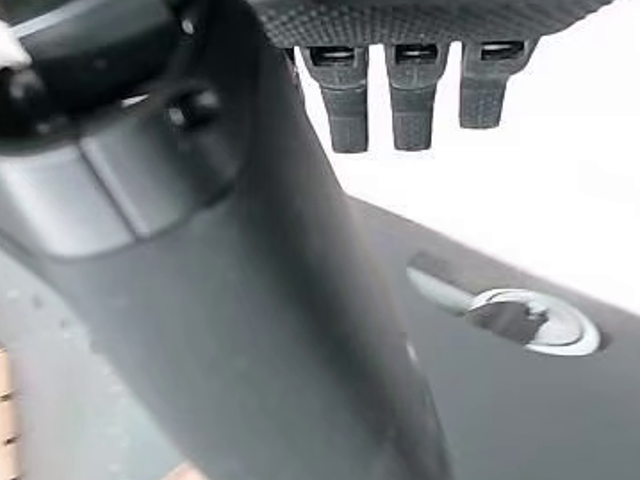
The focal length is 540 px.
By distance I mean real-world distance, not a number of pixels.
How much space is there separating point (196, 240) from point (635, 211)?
0.585m

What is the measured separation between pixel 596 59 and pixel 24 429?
0.726 m

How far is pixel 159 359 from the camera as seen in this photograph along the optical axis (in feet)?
0.212

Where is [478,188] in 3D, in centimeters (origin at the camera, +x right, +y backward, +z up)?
(18.8, -63.0, 6.3)

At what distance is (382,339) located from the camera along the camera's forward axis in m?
0.078

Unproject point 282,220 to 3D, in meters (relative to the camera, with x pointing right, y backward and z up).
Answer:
(-0.004, -0.061, 0.002)

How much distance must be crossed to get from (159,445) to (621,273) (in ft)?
1.576

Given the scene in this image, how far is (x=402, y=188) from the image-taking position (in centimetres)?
69.6

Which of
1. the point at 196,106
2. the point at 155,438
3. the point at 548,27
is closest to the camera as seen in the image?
the point at 196,106

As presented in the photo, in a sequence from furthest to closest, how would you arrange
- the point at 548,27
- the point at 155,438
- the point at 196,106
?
1. the point at 155,438
2. the point at 548,27
3. the point at 196,106

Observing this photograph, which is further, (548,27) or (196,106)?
(548,27)

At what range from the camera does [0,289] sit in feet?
1.922

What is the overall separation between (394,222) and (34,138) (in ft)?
2.216

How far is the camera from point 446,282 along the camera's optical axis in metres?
0.614

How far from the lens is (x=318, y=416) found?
73mm

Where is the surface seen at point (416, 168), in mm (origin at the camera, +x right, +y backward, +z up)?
(122, -673, 92)

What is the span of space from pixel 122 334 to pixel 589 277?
2.002 feet

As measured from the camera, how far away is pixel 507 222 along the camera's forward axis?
0.620 m

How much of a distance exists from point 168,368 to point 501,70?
10.4 centimetres

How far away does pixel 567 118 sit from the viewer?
54.5 centimetres

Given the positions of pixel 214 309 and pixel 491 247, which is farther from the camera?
pixel 491 247

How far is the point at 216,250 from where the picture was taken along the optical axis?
5.8 cm

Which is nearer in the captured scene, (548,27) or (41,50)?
(41,50)
